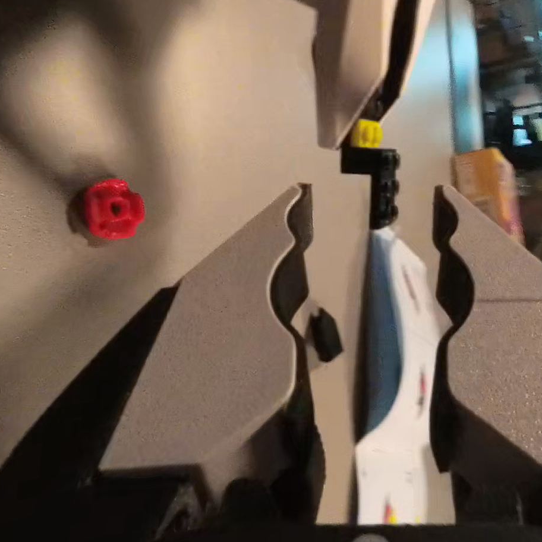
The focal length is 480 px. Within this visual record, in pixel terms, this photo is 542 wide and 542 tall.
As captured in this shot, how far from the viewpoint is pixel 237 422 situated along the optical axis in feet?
0.242

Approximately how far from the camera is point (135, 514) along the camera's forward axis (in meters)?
0.066

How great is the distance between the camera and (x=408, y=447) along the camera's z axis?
0.303 metres

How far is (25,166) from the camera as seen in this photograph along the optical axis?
0.125 meters

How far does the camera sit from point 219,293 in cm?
9.8

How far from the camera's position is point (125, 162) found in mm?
147

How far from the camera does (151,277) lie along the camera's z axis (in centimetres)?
15.2

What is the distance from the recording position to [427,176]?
1.292 ft
